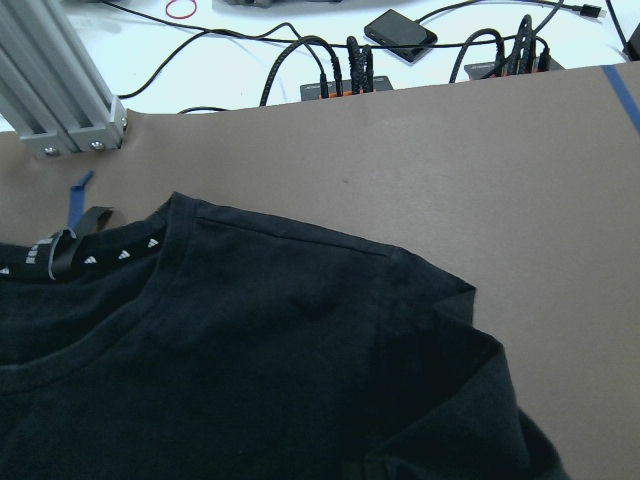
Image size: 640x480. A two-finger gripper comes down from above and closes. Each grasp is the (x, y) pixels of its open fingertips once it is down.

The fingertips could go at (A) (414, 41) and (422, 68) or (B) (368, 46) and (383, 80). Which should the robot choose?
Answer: A

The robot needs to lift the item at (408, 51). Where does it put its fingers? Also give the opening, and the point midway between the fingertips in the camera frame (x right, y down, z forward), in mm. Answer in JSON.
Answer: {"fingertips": [[414, 37], [423, 72]], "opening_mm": 57, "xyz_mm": [108, -205, 515]}

